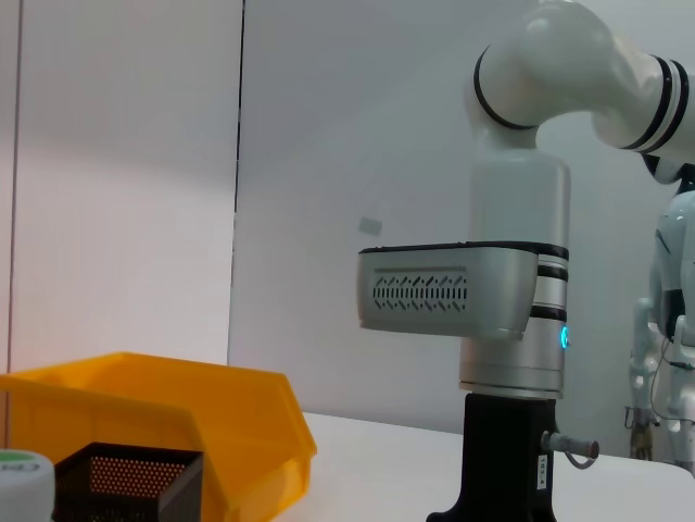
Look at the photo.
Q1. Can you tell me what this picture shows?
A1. A white and grey robot arm on a black base stands at a white table, with a yellow plastic bin and a black mesh container to the left and part of another white robot in the background on the right.

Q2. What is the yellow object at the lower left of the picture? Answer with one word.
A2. Bin

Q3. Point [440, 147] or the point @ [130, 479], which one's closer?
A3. point @ [130, 479]

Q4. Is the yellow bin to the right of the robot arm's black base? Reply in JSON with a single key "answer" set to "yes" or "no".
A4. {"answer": "no"}

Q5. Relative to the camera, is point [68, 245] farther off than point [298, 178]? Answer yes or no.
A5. no

